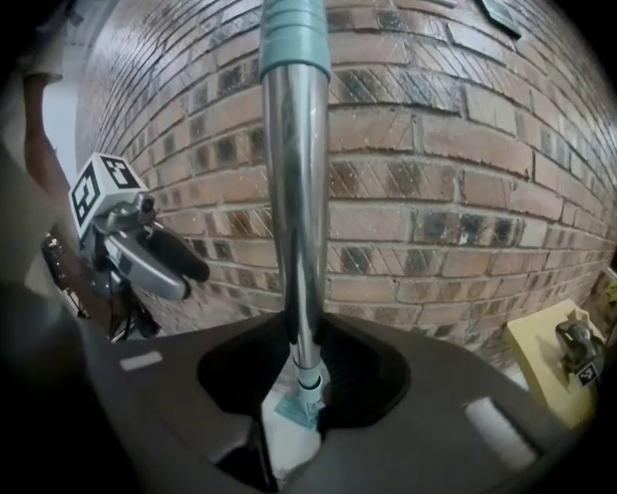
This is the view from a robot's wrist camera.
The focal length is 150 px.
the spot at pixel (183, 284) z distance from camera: 0.120 m
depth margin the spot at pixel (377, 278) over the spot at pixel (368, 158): 0.072 m
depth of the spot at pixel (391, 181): 0.169 m
